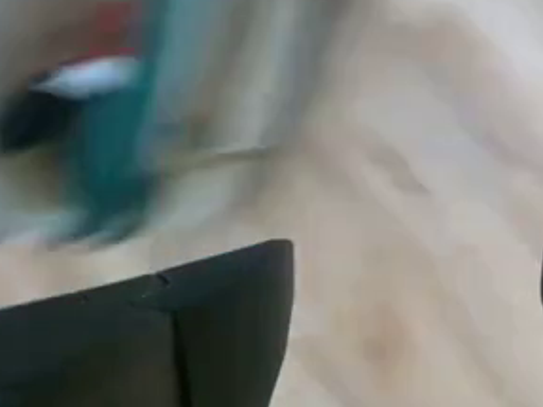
1. What's the depth to point (x=526, y=406)? No need to be exact.
12 inches
2. What's the depth to point (x=388, y=250)? No need to be exact.
13 inches
3. What's the depth to point (x=288, y=195)? No need to be exact.
13 inches
4. What's the depth to point (x=294, y=362)? No need to be exact.
13 inches
5. What's the depth to point (x=540, y=8)? No need to be exact.
11 inches
6. What's the depth to point (x=498, y=377)? No need to be exact.
12 inches
7. What is the depth value of point (x=294, y=385)? No need to be exact.
13 inches
